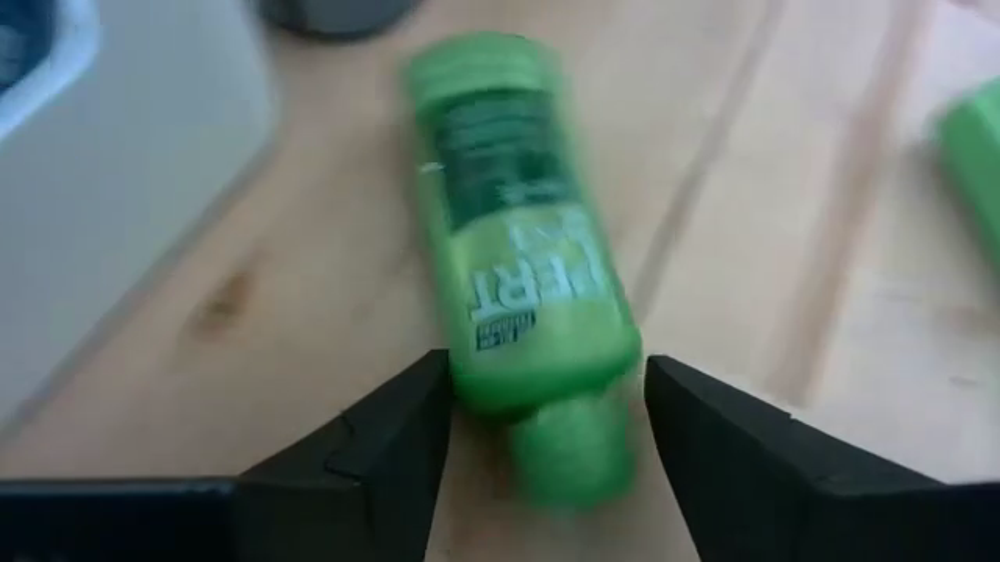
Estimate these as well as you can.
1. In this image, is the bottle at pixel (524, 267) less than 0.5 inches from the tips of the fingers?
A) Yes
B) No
B
